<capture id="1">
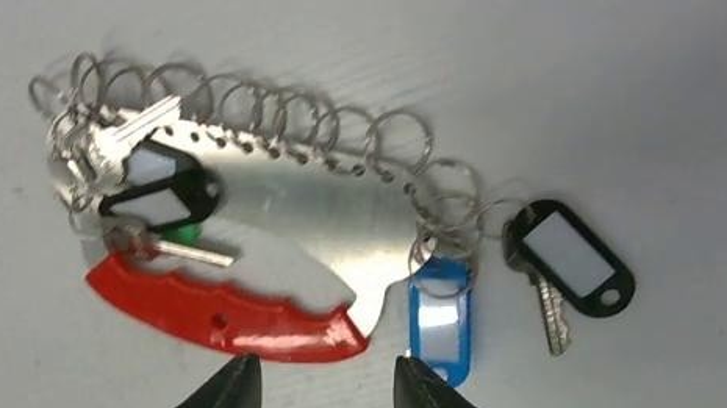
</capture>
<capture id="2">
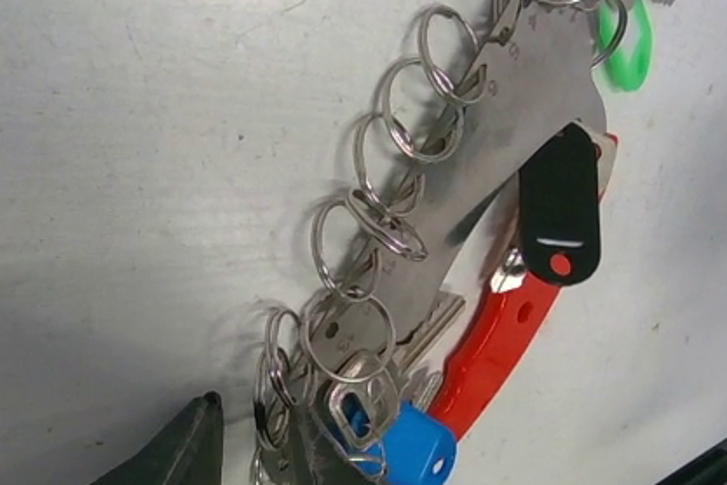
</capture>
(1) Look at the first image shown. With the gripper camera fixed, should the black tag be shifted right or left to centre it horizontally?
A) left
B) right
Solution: A
